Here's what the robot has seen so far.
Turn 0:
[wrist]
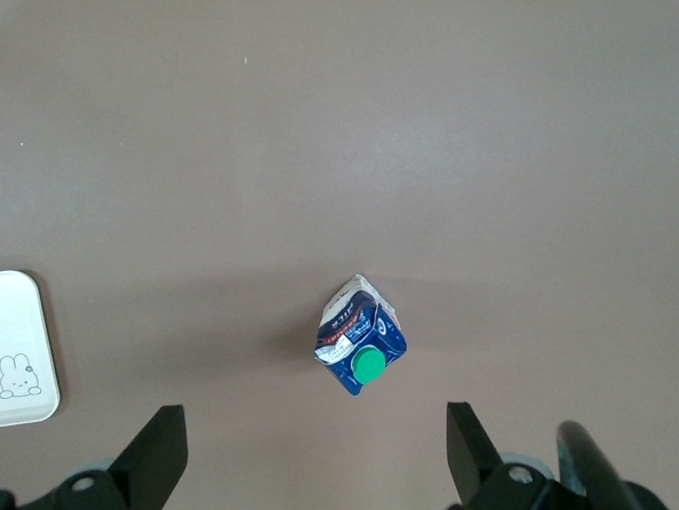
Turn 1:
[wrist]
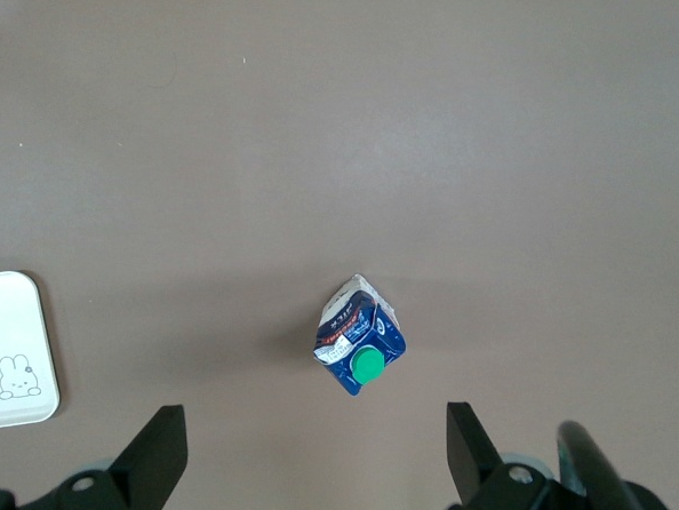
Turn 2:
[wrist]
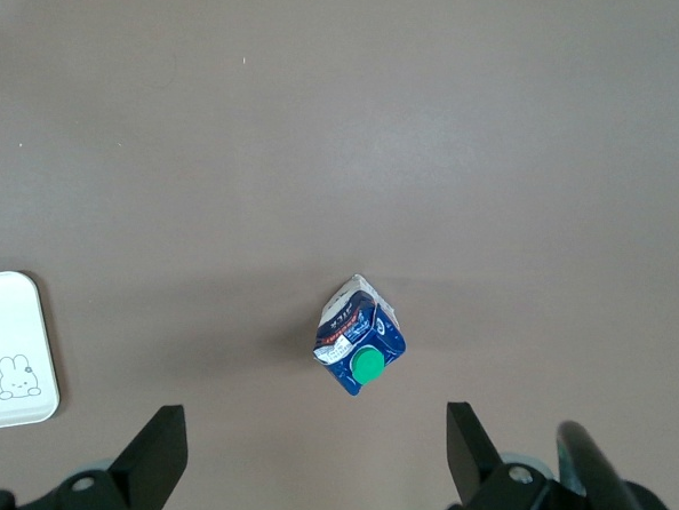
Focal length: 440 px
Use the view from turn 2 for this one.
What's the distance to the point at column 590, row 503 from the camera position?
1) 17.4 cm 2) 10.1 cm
2)
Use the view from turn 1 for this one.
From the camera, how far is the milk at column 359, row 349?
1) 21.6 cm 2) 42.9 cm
2)
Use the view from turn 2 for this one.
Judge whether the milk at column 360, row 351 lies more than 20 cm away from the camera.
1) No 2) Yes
2)
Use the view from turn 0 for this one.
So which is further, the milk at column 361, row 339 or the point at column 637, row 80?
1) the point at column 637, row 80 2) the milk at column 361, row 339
1)
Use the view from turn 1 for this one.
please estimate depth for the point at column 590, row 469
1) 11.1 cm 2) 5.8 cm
1)
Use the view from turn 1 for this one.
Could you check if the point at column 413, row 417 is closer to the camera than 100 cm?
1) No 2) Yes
2)
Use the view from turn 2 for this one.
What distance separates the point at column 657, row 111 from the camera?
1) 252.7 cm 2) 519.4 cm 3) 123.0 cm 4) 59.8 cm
4)
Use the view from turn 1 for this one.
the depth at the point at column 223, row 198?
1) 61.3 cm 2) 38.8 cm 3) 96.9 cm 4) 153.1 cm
1)
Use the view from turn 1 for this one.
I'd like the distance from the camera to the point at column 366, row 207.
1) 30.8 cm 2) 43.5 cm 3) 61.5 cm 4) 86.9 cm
3)
